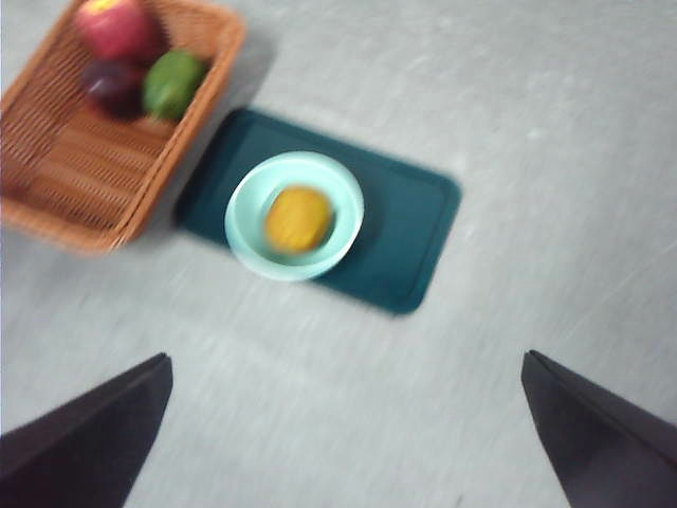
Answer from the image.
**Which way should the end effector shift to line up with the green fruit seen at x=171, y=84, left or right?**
left

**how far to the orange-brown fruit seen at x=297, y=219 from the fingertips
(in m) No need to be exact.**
0.33

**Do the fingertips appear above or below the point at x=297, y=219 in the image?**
Below

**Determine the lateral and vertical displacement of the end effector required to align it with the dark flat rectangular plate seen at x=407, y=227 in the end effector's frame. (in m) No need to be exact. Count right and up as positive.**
(0.06, -0.08)

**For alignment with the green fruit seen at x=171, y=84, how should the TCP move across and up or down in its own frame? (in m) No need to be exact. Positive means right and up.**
(-0.17, 0.06)

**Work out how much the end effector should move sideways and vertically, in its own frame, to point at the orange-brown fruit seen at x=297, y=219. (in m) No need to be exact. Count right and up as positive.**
(-0.05, -0.06)

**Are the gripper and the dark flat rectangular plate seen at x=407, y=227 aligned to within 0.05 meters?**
No

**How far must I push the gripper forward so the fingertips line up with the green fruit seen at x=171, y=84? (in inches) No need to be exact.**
16

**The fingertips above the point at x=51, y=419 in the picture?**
Yes

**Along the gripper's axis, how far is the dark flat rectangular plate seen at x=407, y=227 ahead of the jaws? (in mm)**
356

